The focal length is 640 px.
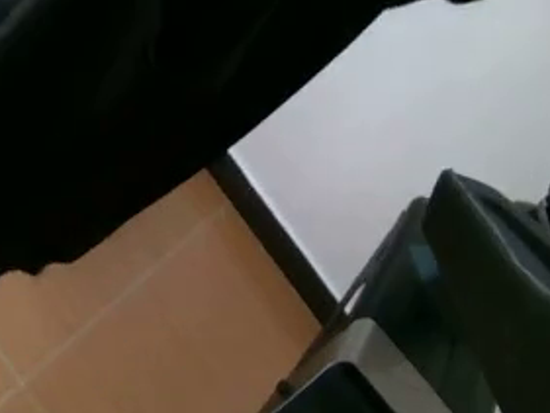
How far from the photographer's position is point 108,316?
1.304 metres

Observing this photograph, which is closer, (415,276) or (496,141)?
(415,276)

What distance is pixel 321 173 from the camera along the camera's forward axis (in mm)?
1610

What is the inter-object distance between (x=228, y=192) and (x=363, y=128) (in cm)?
41.4

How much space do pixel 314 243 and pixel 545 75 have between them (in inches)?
25.84

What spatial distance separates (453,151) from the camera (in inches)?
57.74

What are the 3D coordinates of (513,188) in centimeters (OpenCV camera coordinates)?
(48.7, -3.6, 145.6)

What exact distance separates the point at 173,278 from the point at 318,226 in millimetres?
421

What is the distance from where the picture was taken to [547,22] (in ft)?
4.267

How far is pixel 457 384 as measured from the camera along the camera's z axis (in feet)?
1.739

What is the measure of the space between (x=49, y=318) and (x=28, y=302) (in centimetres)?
5.4

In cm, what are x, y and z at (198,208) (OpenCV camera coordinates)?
(-20.3, 0.5, 164.1)

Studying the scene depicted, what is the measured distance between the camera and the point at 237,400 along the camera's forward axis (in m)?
1.460

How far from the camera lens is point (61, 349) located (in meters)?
1.189

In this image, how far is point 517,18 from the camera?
131.3cm

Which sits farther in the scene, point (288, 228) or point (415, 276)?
point (288, 228)

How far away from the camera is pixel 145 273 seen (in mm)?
1426

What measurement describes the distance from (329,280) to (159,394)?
2.024 feet

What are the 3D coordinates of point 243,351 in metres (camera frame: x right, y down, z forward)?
(-0.082, 0.350, 1.541)

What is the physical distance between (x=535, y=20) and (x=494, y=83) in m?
0.133
